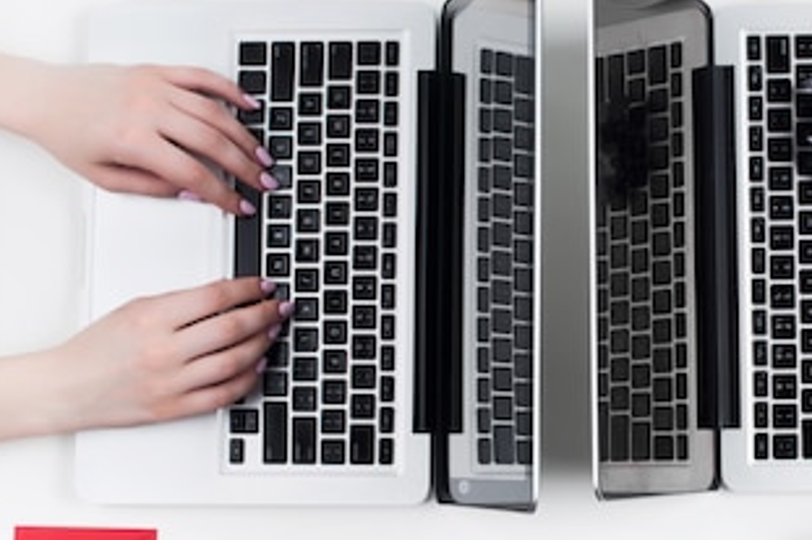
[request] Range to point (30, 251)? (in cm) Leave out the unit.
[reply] 133
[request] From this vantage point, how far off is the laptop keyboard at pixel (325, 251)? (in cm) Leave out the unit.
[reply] 130
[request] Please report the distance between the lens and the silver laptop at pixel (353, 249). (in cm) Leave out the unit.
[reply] 130
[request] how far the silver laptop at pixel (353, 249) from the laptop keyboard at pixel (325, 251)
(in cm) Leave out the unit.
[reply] 2
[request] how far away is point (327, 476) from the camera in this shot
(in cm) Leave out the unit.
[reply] 129
